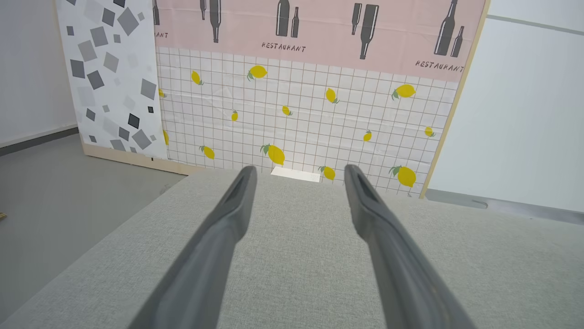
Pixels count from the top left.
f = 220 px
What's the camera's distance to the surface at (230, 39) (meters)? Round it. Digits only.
0.89
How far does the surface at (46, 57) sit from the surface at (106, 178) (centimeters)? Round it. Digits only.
89
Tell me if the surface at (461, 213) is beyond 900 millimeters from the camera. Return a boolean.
False
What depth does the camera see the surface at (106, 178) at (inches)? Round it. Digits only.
44
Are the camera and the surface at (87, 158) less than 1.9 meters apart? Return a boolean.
True
